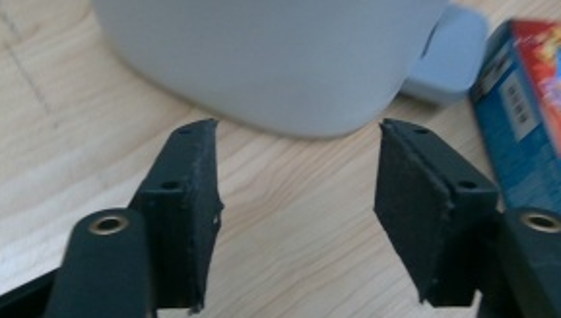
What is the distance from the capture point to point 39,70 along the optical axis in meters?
0.23

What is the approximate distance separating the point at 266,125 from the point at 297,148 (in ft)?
0.07

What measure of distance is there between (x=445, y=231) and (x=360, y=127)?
0.477 ft

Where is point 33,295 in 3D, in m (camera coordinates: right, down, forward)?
(-0.040, 0.022, 0.067)

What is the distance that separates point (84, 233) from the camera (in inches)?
2.76

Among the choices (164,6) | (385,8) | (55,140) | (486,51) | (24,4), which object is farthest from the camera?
(24,4)

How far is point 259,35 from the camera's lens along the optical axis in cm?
16.4

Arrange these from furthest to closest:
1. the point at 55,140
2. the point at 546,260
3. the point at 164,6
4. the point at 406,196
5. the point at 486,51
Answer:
the point at 486,51 → the point at 55,140 → the point at 164,6 → the point at 406,196 → the point at 546,260

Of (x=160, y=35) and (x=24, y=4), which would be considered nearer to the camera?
(x=160, y=35)

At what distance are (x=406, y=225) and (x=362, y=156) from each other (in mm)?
125

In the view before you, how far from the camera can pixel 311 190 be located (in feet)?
0.67

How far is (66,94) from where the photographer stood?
0.22 meters

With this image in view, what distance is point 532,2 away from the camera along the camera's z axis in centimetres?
30.2

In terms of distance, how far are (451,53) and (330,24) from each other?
0.314ft

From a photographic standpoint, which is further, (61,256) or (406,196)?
(61,256)

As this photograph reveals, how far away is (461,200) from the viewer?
2.98 inches

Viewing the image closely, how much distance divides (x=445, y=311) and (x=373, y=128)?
0.317ft

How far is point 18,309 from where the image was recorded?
2.56 inches

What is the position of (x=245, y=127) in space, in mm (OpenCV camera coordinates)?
(-18, -17, 219)

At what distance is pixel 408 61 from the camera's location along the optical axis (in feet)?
0.64

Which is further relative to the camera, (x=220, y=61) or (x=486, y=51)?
(x=486, y=51)

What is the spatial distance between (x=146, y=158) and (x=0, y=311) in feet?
0.47

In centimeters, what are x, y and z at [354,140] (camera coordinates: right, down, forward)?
(3.8, -1.0, 22.2)
